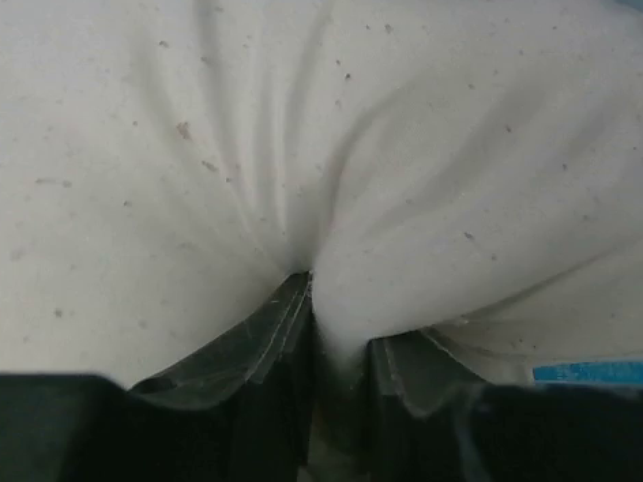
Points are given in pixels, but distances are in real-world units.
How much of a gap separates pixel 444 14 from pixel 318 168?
1.67 inches

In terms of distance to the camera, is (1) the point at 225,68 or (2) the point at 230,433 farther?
(1) the point at 225,68

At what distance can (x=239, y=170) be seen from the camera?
12.7 cm

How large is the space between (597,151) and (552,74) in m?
0.02

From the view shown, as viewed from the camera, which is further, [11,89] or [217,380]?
[11,89]

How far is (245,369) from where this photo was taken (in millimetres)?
84

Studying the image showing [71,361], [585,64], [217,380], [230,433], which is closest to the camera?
[230,433]

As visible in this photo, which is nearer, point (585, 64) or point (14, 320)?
point (585, 64)

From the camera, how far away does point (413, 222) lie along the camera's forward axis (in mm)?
111

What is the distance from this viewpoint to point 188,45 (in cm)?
12.8

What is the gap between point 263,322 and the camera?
0.352ft

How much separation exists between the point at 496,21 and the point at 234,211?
2.89 inches

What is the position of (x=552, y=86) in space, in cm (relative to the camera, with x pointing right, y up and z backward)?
(4.9, 3.3, -10.9)

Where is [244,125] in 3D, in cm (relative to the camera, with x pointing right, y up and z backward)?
(-1.8, 2.7, -12.5)

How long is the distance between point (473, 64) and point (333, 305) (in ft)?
0.19

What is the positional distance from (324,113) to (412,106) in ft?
0.06

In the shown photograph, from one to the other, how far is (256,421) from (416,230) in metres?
0.06

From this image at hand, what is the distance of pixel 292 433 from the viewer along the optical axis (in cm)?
9.7

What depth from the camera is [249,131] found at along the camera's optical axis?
0.408 ft

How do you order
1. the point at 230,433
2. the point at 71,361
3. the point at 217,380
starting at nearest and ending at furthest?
the point at 230,433, the point at 217,380, the point at 71,361

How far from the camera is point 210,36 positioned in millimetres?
126

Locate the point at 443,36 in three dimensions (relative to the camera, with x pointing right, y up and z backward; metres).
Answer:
(0.026, 0.043, -0.110)

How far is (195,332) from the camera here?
0.443ft
